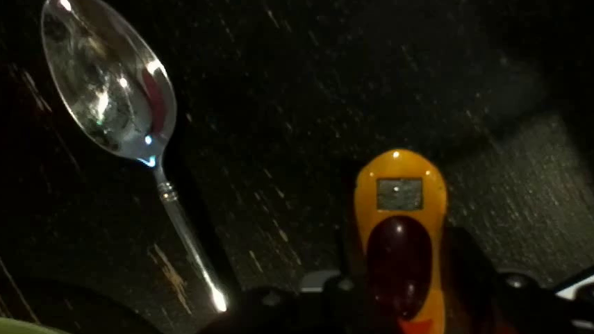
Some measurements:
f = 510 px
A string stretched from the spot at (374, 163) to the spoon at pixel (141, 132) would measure 0.095 metres.
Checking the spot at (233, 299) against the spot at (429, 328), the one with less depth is the spot at (429, 328).
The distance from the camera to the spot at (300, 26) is 0.210 metres.
